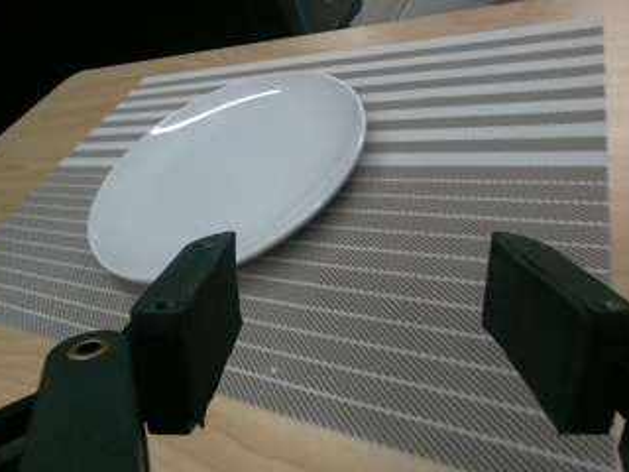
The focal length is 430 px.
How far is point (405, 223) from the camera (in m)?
0.225
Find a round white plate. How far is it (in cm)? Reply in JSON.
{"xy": [240, 166], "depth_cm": 30.7}
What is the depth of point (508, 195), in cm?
21.5
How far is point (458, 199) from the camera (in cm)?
22.4
